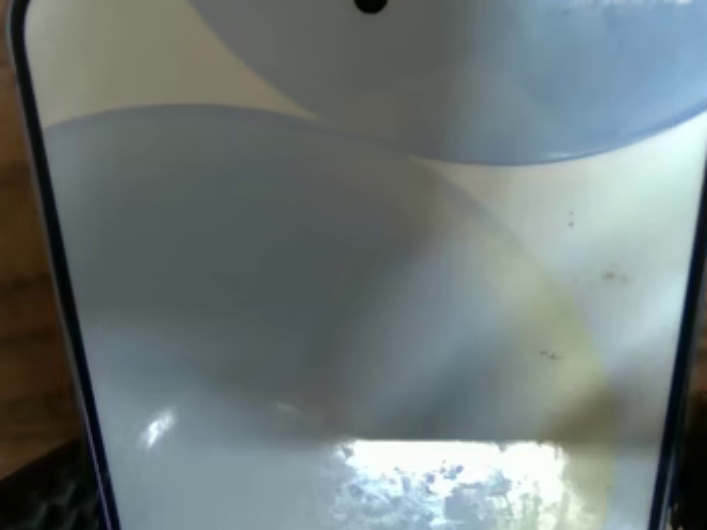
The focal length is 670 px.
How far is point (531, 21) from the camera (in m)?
0.07
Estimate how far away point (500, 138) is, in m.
0.07
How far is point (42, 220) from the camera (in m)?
0.08
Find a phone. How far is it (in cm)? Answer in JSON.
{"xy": [379, 134], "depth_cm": 7.3}
